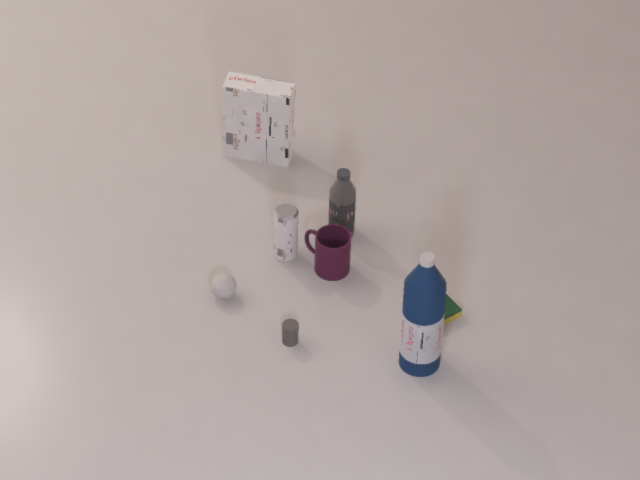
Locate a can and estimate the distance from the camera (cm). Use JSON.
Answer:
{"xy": [286, 232], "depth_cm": 533.9}

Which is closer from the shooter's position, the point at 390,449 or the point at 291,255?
the point at 390,449

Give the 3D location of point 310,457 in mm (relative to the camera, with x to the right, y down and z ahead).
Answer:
(-19, 444, 4994)

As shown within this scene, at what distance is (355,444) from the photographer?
16.479 ft

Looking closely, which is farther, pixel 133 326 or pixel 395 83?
pixel 395 83

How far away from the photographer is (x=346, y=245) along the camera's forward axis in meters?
5.307

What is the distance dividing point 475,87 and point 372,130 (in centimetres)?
29.8

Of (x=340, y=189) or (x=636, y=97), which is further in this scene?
(x=636, y=97)

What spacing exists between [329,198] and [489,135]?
521 millimetres

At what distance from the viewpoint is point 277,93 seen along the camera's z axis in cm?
549.6

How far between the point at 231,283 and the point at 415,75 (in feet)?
2.879

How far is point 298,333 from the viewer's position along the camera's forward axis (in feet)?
17.090

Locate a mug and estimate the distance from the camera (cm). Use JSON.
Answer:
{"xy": [331, 251], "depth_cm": 530.2}

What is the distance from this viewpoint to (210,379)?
514.3 centimetres

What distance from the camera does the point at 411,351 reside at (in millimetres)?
5117

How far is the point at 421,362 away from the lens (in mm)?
5132

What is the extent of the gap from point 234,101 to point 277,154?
0.170 metres

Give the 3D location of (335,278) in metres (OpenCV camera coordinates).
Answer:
(0.034, 0.084, 5.360)

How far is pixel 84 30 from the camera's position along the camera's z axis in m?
5.971
